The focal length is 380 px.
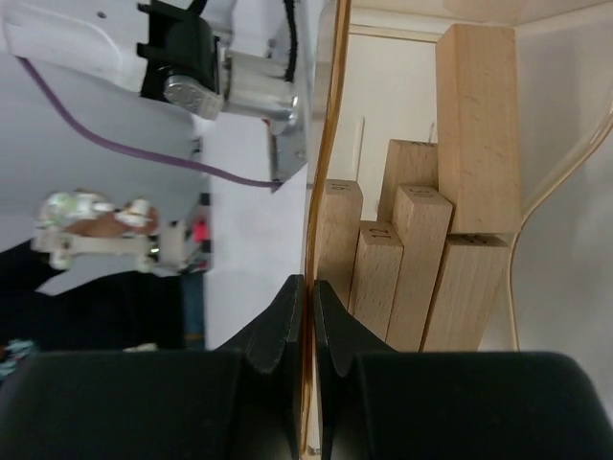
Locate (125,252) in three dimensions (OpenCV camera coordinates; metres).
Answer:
(-0.573, 0.054, 1.144)

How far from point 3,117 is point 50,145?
0.150 m

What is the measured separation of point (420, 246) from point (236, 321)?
570 mm

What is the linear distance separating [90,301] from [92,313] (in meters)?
0.045

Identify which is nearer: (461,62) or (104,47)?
(461,62)

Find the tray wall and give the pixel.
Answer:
(330, 144)

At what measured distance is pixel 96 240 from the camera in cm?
111.1

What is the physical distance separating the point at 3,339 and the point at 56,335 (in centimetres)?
12.1

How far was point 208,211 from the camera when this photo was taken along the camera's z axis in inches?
34.90

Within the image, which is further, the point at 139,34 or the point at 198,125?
the point at 198,125

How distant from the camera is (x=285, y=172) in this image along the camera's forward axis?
1.467 ft

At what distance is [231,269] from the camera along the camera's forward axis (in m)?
0.687

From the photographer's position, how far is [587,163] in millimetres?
147

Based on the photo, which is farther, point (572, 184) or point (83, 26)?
point (83, 26)

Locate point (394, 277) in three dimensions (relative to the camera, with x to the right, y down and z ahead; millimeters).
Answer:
(28, 15, 132)

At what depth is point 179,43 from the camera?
346 millimetres

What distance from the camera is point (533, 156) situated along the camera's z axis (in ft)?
0.561

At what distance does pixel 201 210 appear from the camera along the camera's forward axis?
0.962m
